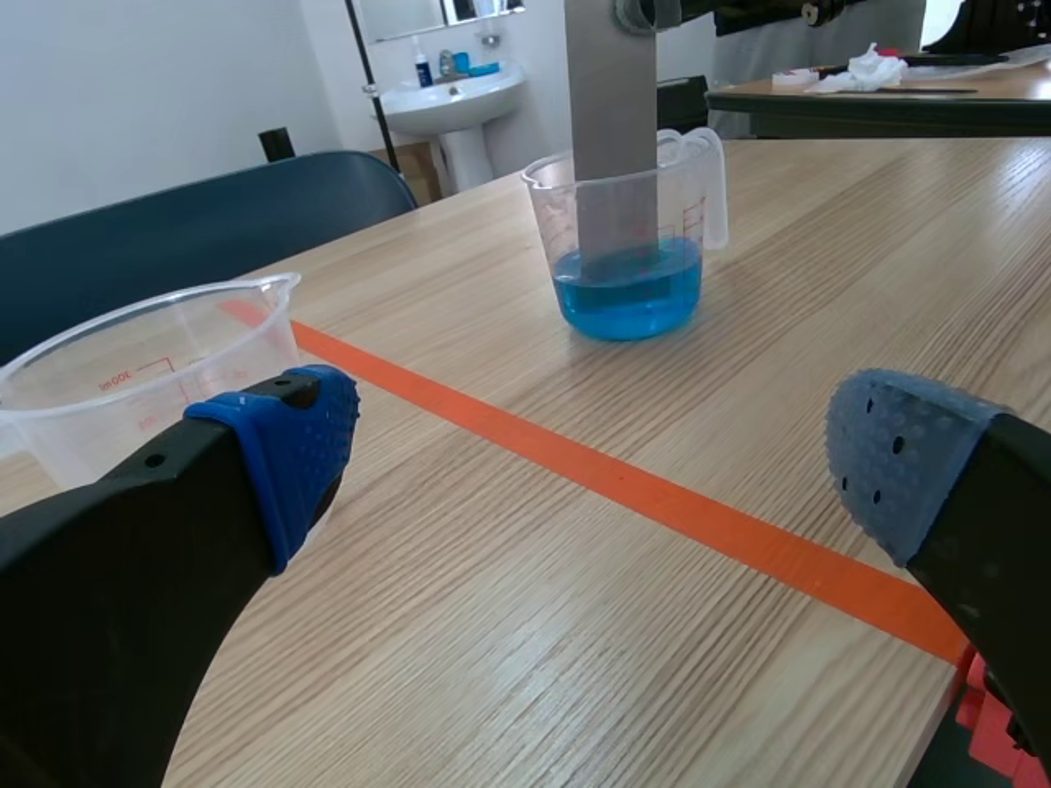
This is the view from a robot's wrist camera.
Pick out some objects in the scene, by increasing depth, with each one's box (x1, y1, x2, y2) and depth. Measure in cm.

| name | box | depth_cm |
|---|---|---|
| orange tape strip | [294, 323, 966, 663] | 17.3 |
| clear plastic measuring cup | [0, 274, 301, 488] | 22.5 |
| clear plastic measuring cup | [524, 128, 729, 340] | 30.6 |
| dark blue chair | [0, 151, 417, 364] | 57.9 |
| white crumpled tissue | [806, 43, 908, 94] | 75.9 |
| white pedestal sink | [381, 61, 526, 192] | 219.1 |
| soap bottle | [412, 36, 434, 89] | 236.9 |

